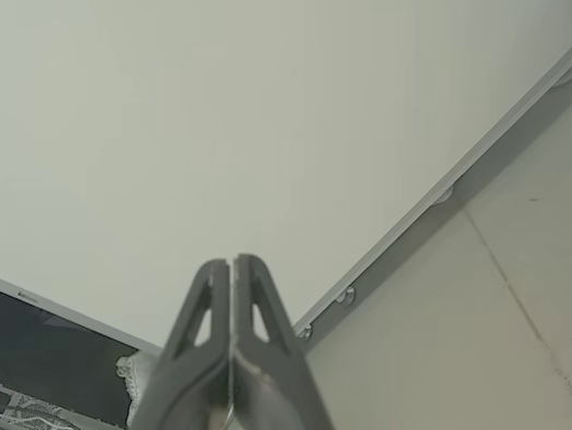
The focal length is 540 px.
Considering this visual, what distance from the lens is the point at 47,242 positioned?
802 millimetres

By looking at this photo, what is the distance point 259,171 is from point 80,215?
10.90 inches

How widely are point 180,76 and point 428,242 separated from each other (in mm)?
483

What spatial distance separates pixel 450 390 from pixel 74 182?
1.937 ft

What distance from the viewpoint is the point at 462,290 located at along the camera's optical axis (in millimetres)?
795

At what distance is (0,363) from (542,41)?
1.416 metres

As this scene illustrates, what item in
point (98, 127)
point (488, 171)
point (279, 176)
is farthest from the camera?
point (488, 171)

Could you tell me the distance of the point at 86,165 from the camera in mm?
737

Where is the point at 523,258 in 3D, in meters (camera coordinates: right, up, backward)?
(0.307, -0.058, -0.737)

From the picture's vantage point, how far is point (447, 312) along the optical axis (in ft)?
2.607

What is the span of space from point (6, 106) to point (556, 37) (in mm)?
716

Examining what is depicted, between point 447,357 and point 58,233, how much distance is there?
592 millimetres

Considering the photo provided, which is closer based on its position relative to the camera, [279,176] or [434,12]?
[434,12]

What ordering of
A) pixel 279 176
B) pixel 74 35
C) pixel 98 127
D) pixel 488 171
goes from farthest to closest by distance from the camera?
pixel 488 171 → pixel 279 176 → pixel 98 127 → pixel 74 35

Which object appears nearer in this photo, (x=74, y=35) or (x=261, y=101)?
(x=74, y=35)

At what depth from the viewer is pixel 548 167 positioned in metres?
0.781

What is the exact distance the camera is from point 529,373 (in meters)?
0.648

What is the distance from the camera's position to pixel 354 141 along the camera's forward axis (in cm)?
77.0

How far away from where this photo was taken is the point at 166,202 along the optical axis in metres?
0.788

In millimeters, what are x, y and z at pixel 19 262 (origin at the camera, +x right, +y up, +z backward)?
(-426, -76, -817)

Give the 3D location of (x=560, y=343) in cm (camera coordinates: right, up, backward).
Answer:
(30.7, -14.5, -63.5)

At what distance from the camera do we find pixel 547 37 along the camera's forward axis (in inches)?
28.44

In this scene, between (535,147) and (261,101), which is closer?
(261,101)
